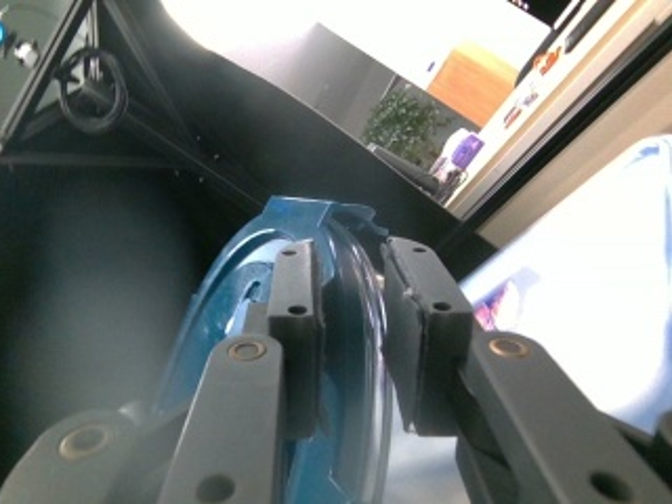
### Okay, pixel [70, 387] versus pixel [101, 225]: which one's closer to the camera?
pixel [70, 387]

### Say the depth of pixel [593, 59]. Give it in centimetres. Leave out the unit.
117

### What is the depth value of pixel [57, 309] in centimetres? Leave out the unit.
126

